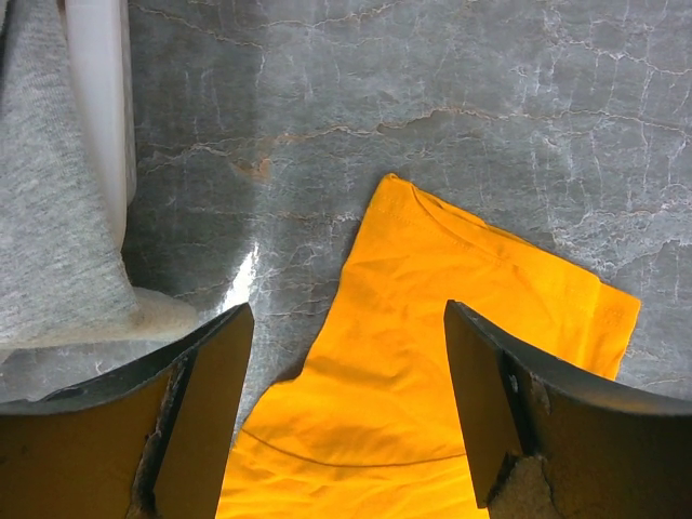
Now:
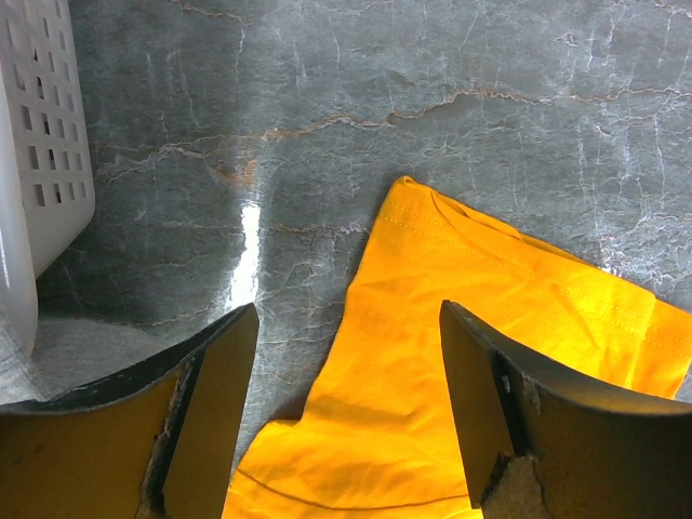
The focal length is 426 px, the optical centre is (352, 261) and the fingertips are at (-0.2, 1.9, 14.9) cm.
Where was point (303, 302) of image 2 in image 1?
[304, 279]
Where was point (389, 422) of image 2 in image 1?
[376, 381]
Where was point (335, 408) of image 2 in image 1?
[330, 367]
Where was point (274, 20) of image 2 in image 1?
[288, 49]
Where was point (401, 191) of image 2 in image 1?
[388, 185]
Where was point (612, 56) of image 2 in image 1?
[554, 85]
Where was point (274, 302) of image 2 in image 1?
[279, 278]
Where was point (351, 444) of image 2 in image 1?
[343, 408]
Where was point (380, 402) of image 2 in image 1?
[368, 364]
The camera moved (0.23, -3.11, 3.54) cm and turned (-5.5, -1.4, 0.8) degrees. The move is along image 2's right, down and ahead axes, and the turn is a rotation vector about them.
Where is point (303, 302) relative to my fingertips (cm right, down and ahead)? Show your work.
Match in image 1: (304, 279)
Lens distortion: small
With the camera's turn undone = (304, 279) rotated by (5.5, 1.4, -0.8) degrees = (314, 239)
Parallax in y = 239 − 302 = -63 px
Pixels from centre = 239 − 261 = -22 px
Depth = (focal length × move down − pixels from centre × move ahead) ÷ parallax = (426 × (-3.11) − (-22) × 3.54) ÷ (-63) = (-1324.86 − (-77.88)) ÷ (-63) = -1246.98 ÷ (-63) = 19.8 cm
Right of the camera = (x − centre x) × depth ÷ focal length = (303 − 352) × 19.8 ÷ 426 = -2.3 cm
Down from the camera = (y − centre y) × depth ÷ focal length = (302 − 261) × 19.8 ÷ 426 = 1.9 cm
Offset = (right, down, depth) − fingertips = (-2.3, 1.9, 19.8) − (-0.2, 1.9, 14.9) = (-2.1, 0.0, 4.9) cm
Between the fingers? no
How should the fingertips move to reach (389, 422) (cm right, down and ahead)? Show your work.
Match in image 1: (376, 381)
Lens distortion: small
With the camera's turn undone = (376, 381) rotated by (5.5, 1.4, -0.8) degrees = (387, 338)
Parallax in y = 338 − 422 = -84 px
Pixels from centre = 338 − 261 = 77 px
Depth = (focal length × move down − pixels from centre × move ahead) ÷ parallax = (426 × (-3.11) − 77 × 3.54) ÷ (-84) = (-1324.86 − 272.58) ÷ (-84) = -1597.44 ÷ (-84) = 19.0 cm
Right of the camera = (x − centre x) × depth ÷ focal length = (389 − 352) × 19.0 ÷ 426 = 1.7 cm
Down from the camera = (y − centre y) × depth ÷ focal length = (422 − 261) × 19.0 ÷ 426 = 7.2 cm
Offset = (right, down, depth) − fingertips = (1.7, 7.2, 19.0) − (-0.2, 1.9, 14.9) = (1.9, 5.3, 4.1) cm
Between the fingers? no
